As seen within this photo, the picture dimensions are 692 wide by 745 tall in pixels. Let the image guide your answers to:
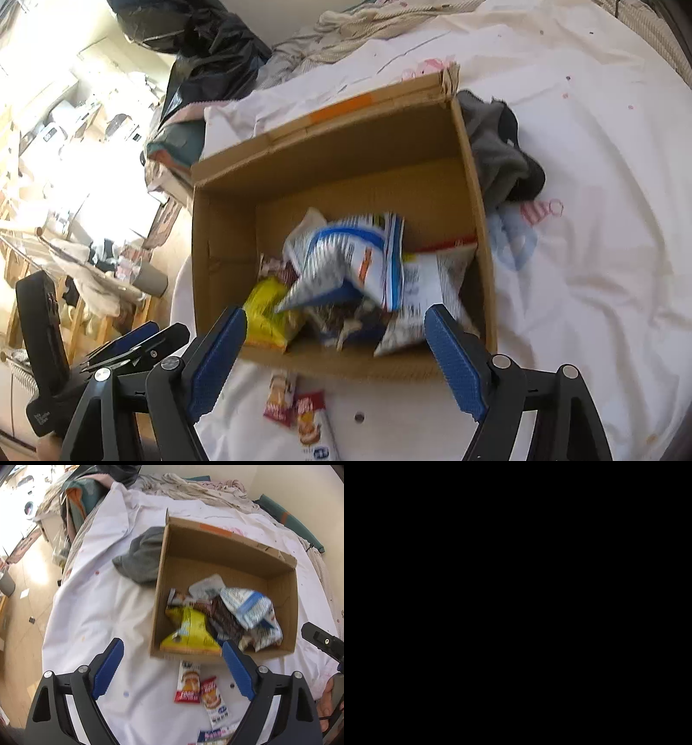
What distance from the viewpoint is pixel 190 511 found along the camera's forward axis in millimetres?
563

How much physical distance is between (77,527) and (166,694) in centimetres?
56.7

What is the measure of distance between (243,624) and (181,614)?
101mm

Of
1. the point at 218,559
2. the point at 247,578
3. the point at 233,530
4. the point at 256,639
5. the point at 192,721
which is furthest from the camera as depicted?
the point at 233,530

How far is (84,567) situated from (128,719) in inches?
12.76

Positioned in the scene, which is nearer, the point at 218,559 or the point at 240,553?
the point at 240,553

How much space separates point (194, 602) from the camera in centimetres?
23.2

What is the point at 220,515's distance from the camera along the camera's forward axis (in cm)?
58.4

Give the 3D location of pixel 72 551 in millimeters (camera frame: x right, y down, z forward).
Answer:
(-298, -159, 316)

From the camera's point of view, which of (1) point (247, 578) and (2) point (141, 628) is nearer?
(2) point (141, 628)

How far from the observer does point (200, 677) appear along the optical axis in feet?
0.726

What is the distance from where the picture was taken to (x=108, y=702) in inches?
6.86

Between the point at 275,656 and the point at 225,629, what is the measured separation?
109 mm

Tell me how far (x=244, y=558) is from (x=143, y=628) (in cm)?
23.5

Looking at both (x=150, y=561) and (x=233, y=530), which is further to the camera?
(x=233, y=530)

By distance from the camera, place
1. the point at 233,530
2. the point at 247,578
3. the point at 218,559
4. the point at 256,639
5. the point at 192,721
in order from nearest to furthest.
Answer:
the point at 192,721 → the point at 256,639 → the point at 218,559 → the point at 247,578 → the point at 233,530

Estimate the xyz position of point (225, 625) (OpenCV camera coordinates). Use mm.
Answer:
(93, 35, 230)

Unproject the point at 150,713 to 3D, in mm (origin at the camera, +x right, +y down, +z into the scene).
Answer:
(-37, 182, 179)

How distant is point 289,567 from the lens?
206mm

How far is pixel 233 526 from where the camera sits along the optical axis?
52.2 cm

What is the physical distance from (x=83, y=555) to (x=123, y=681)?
1.051 ft

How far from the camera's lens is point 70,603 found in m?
0.246

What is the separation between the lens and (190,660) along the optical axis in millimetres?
163
